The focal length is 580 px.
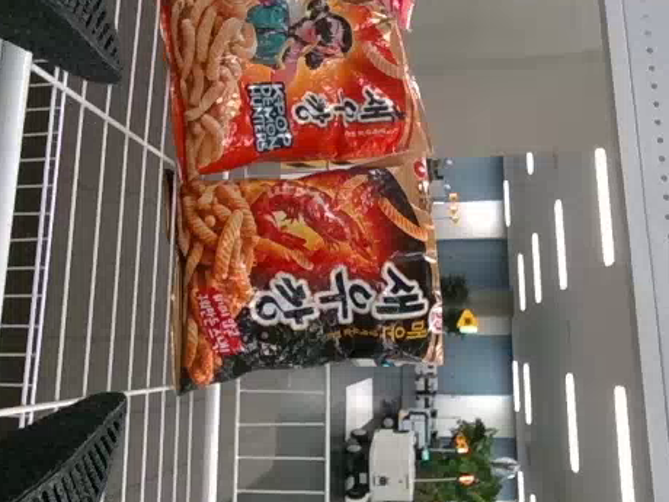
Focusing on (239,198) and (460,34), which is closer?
(239,198)

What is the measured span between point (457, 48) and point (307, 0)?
124.1 centimetres

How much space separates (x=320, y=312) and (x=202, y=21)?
0.760ft

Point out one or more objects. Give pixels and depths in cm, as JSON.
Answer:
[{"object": "orange bag", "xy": [293, 79], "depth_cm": 44.3}]

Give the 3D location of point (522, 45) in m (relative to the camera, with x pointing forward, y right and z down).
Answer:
(1.525, 0.514, -0.562)

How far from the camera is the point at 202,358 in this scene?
0.415 meters

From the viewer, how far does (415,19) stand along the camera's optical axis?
1.605 m

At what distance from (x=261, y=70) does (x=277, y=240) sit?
13.0cm

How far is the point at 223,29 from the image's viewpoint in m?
0.421

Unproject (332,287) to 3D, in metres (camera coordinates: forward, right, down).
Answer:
(0.429, -0.001, 0.027)

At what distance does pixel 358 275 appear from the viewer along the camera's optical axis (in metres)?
0.431

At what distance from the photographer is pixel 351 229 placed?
0.431m

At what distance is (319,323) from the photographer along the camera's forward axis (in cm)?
43.0

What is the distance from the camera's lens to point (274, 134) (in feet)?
1.457

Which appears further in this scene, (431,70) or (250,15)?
(431,70)

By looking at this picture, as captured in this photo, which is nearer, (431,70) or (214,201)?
(214,201)

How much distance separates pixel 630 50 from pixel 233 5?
327mm

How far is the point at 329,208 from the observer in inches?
16.91
